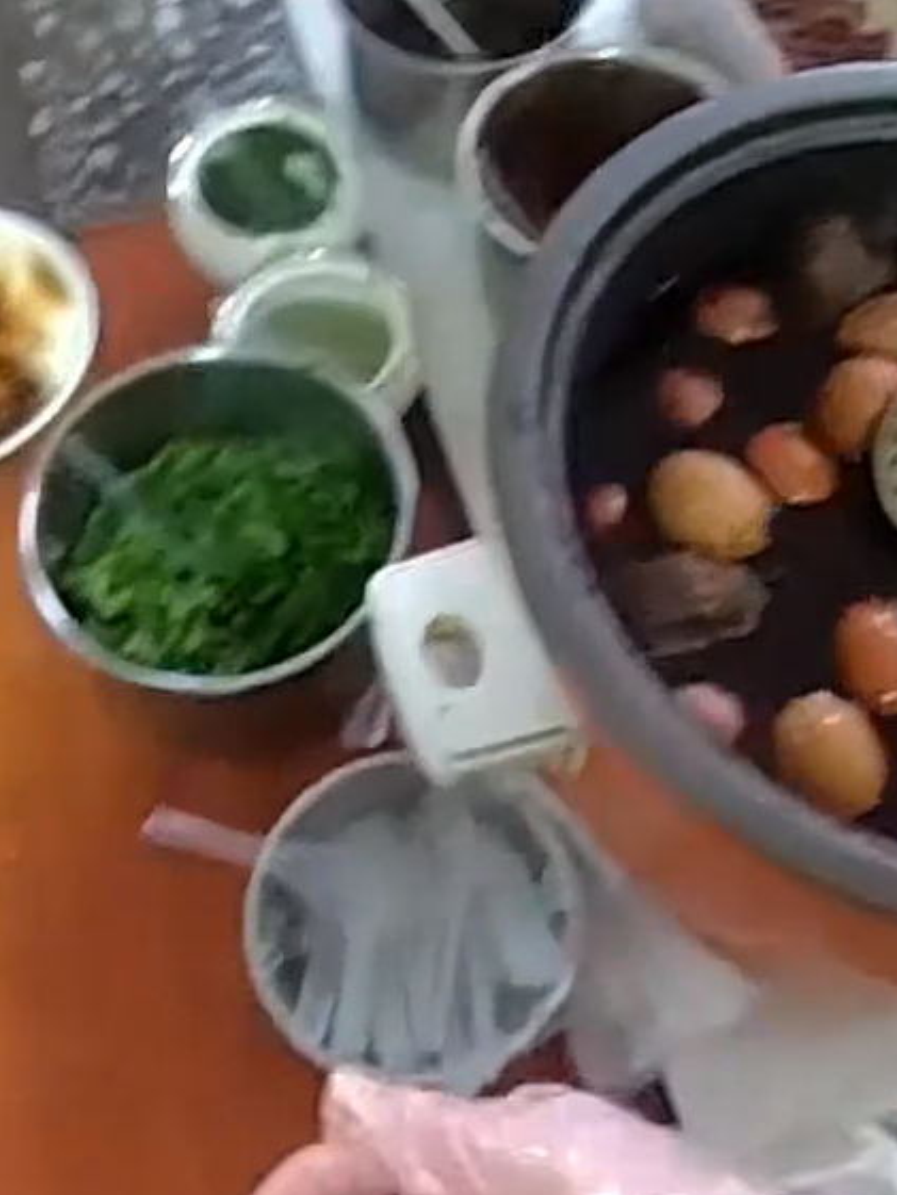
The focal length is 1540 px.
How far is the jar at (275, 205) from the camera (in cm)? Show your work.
Endpoints: (168, 220), (341, 159)
Physical size ≈ 10.8 cm
Apparent size = √((341 − 168)² + (220 − 159)²) = 183 px
Depth = focal length × physical size / apparent size = 1540 × 10.8 / 183 = 90.9 cm
